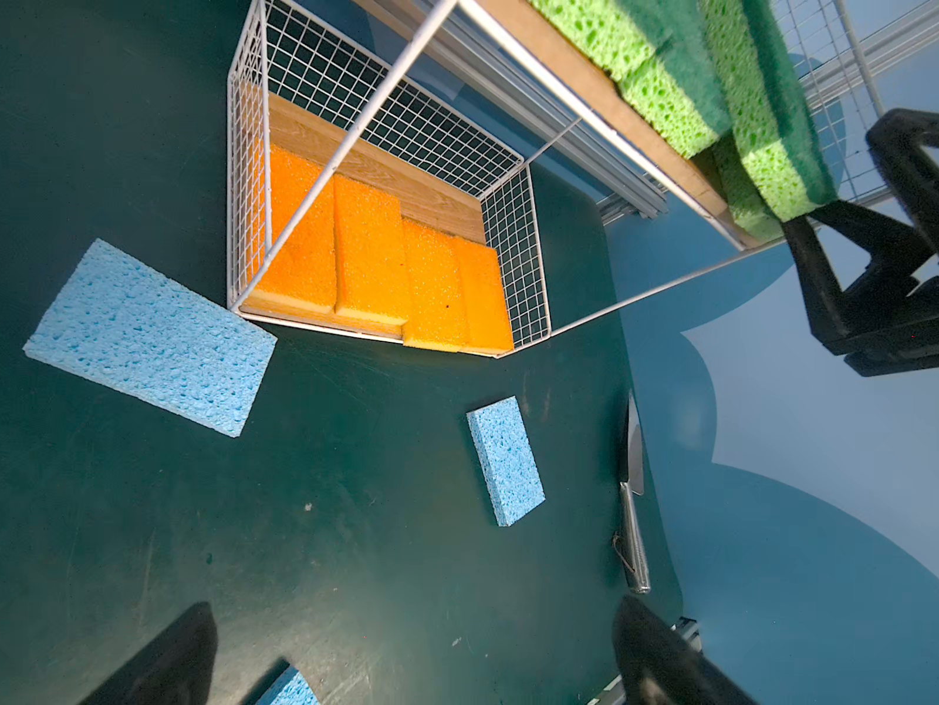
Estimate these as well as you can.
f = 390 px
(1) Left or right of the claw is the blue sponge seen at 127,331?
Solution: Confirmed: left.
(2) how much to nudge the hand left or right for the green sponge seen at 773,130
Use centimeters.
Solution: About 14.9 centimeters right.
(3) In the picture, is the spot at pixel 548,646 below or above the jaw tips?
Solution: The spot at pixel 548,646 appears below the jaw tips in the picture.
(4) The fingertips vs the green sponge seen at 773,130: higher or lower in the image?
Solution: In the image, the fingertips appear lower than the green sponge seen at 773,130.
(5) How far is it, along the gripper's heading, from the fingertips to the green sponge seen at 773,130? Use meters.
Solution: Roughly 0.129 meters ahead of the tips.
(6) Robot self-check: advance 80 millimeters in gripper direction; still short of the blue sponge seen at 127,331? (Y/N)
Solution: Y.
